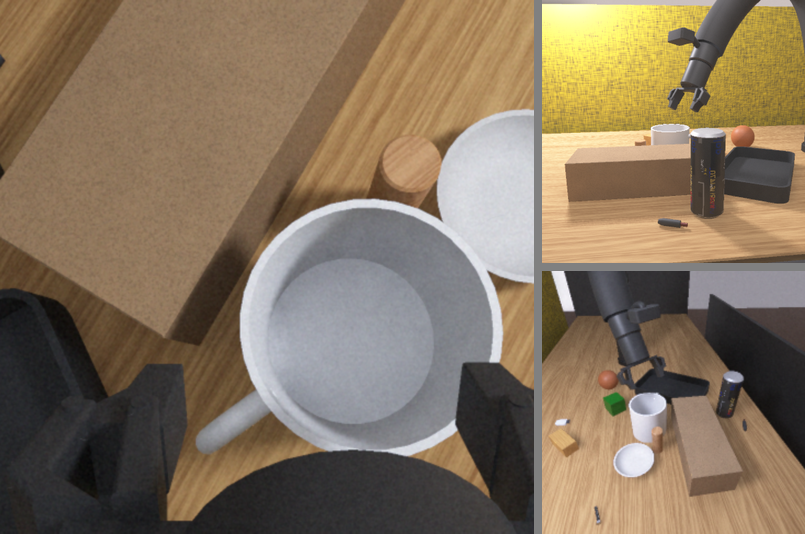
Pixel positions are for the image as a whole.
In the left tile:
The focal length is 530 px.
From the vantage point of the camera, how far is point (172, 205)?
0.221 m

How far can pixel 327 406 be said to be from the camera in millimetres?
265

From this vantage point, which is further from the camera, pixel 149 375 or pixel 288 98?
pixel 288 98

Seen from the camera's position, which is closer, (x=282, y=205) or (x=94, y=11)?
(x=282, y=205)

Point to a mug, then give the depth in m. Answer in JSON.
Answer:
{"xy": [361, 329], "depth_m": 0.271}

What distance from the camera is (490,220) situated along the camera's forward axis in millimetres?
277

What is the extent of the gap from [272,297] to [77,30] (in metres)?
0.209

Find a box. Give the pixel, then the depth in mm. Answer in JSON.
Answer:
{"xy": [181, 148], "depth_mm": 226}

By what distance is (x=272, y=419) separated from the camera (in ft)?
0.887

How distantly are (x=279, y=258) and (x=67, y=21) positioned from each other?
225 millimetres

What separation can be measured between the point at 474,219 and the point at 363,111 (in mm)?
85

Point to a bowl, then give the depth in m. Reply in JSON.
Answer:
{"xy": [531, 195], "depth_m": 0.277}

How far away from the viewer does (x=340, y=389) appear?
267 mm

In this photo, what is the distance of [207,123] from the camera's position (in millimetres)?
227

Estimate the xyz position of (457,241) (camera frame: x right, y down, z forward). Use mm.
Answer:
(67, -9, 187)

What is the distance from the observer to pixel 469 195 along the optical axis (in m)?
0.280

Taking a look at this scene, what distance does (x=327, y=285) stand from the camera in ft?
0.909

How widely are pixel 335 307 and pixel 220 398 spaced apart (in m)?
0.075

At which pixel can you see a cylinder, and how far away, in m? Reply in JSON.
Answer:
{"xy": [405, 170], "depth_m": 0.218}

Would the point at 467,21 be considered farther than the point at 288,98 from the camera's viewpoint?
Yes

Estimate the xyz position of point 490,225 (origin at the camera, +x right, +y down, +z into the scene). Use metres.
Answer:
(0.116, -0.022, 0.276)
